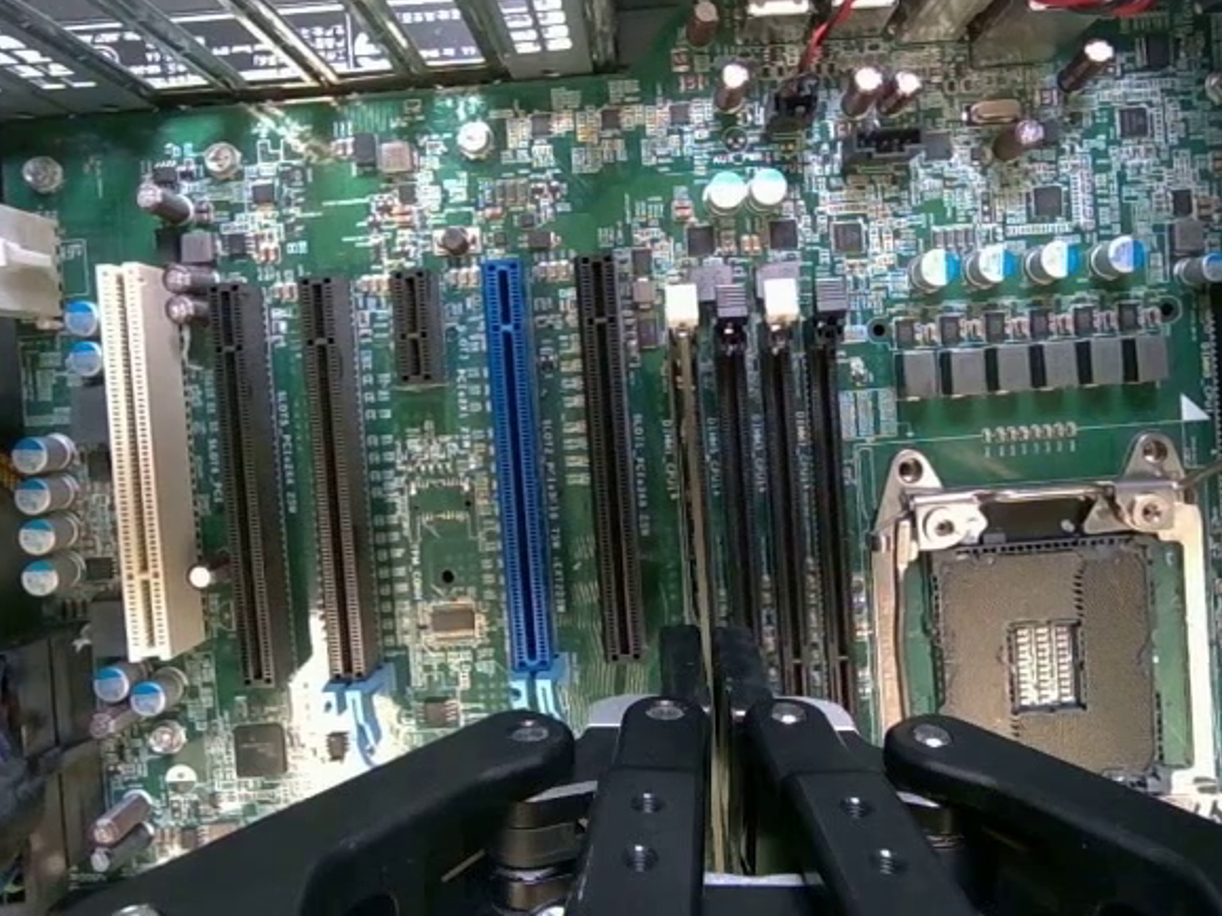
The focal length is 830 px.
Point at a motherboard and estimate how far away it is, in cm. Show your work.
Location: (448, 393)
Edges: (41, 438), (1216, 392)
Size in the image = sqrt((1216 - 41)**2 + (438 - 392)**2) = 1176 px
Physical size ~ 27.1 cm
Depth = focal length * physical size / size in the image = 830 * 27.1 / 1176 = 19.1 cm
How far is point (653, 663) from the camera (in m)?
0.192
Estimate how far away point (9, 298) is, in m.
0.176
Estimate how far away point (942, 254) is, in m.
0.185
